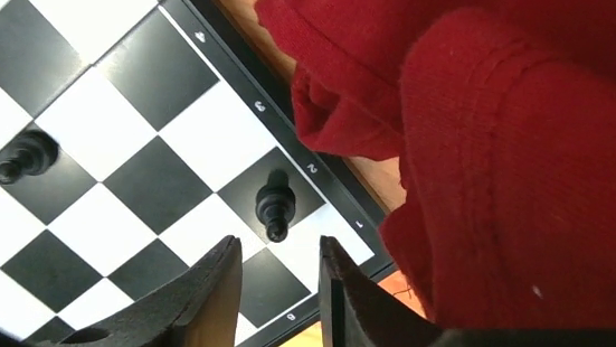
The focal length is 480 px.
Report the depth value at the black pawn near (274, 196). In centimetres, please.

18.7 centimetres.

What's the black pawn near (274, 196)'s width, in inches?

0.6 inches.

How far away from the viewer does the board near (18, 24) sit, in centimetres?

16.2 centimetres.

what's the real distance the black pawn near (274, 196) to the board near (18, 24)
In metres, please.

0.107 metres.

